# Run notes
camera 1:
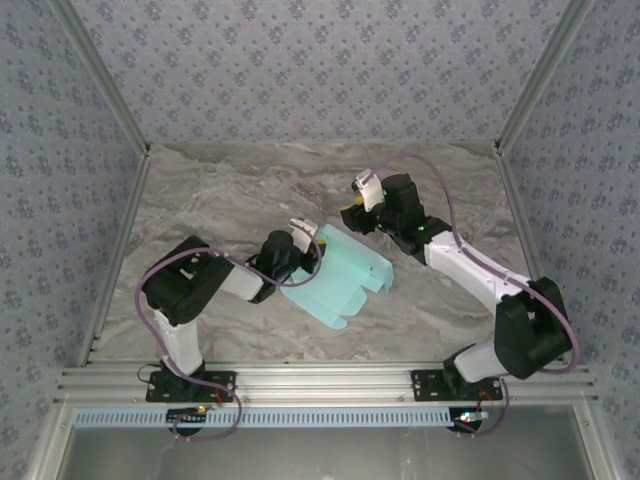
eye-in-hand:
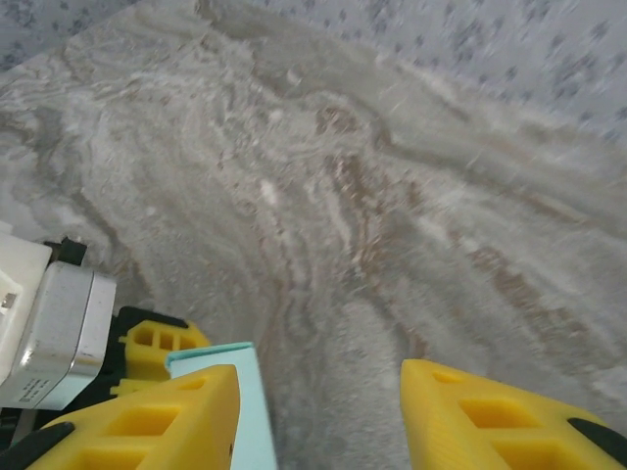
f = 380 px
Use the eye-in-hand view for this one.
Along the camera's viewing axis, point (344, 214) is 35.0 cm out.
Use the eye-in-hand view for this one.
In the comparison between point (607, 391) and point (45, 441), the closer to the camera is point (45, 441).
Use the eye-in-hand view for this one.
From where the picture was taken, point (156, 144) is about 41.6 cm away.
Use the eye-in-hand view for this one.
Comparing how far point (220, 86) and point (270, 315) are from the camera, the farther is point (220, 86).
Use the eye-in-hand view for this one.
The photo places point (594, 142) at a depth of 38.0 cm.
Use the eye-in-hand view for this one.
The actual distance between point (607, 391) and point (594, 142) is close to 24.8 cm.
